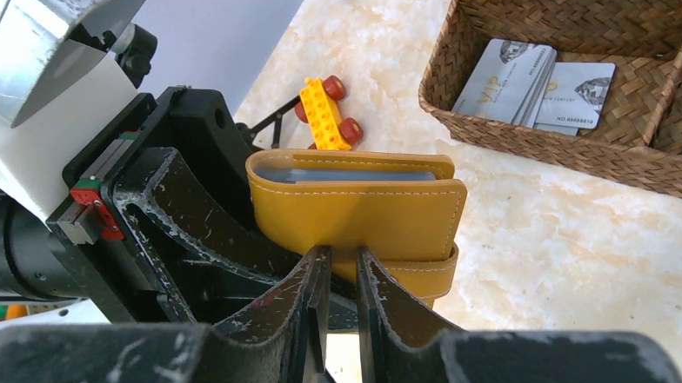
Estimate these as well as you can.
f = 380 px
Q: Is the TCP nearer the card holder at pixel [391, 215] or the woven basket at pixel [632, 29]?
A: The card holder.
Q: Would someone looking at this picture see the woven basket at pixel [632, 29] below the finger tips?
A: No.
